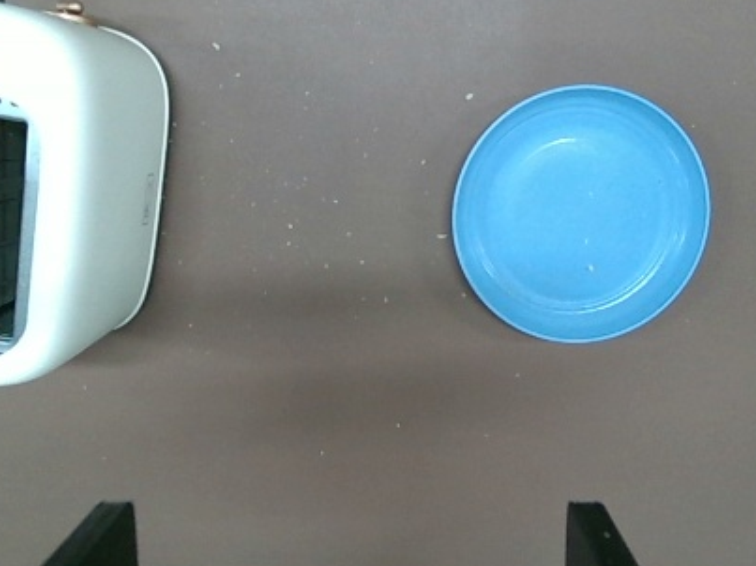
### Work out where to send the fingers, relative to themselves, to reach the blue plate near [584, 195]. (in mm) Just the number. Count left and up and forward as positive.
[-154, 63, 412]

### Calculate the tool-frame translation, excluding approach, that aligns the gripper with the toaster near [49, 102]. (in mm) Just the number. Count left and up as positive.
[183, 119]

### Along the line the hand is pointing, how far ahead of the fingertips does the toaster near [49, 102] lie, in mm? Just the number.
245

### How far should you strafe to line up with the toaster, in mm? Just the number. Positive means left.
183

